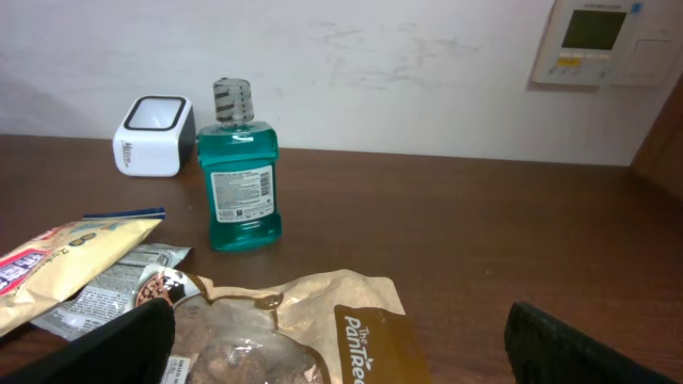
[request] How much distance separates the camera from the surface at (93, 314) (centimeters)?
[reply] 25.6
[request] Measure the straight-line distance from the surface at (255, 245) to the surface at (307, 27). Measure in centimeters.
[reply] 35.6
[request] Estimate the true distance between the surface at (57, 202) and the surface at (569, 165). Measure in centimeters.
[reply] 81.9
